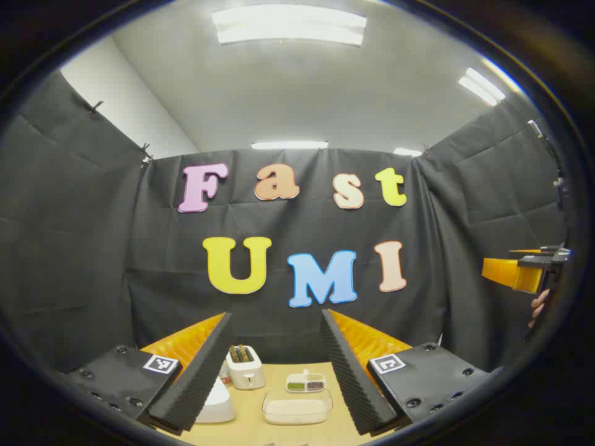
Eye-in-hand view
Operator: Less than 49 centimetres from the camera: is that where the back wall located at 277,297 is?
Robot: no
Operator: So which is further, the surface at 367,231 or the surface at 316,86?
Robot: the surface at 316,86
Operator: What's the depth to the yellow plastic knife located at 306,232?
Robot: This image doesn't seem to have a yellow plastic knife in it.
